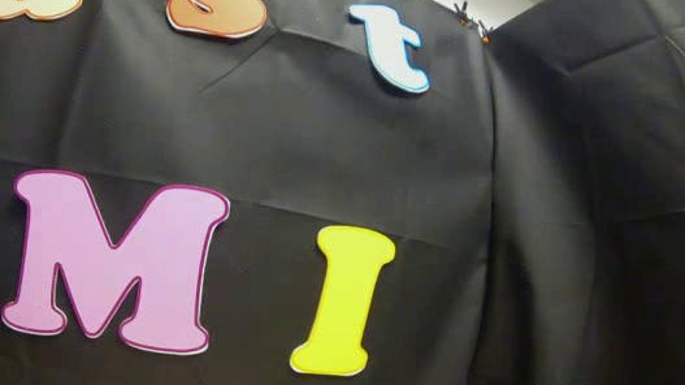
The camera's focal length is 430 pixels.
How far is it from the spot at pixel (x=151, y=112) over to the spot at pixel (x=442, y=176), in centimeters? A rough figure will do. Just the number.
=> 57
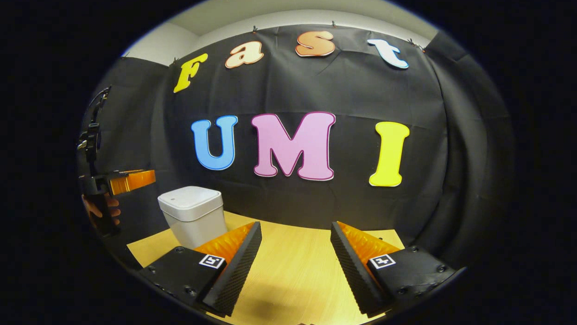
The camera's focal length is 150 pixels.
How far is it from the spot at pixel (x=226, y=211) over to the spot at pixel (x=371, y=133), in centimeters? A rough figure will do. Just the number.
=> 92
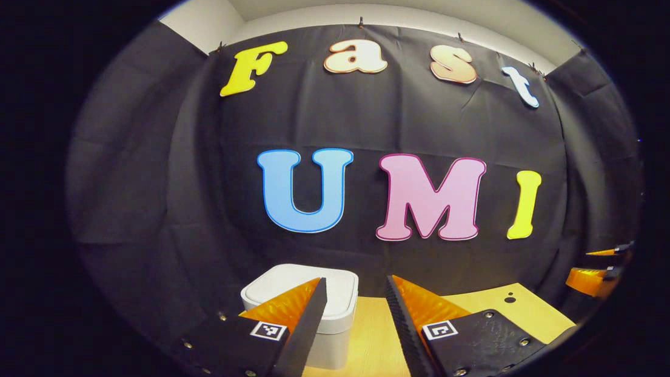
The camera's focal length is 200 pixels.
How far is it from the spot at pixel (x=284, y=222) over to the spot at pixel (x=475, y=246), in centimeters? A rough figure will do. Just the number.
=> 69
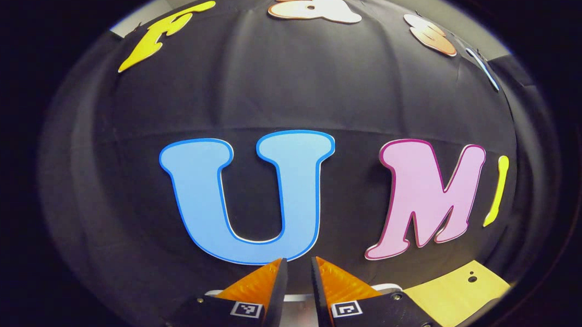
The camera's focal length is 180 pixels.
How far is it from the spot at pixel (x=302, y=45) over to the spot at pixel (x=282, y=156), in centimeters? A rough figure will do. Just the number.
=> 27
